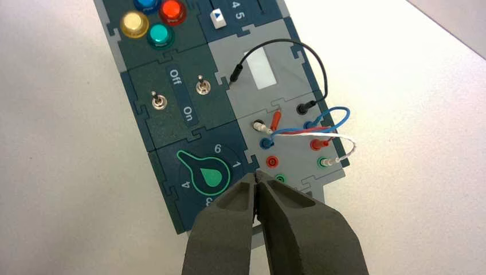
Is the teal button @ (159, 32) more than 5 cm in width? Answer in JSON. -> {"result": false}
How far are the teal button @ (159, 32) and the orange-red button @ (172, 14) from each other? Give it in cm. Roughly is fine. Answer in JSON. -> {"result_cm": 3}
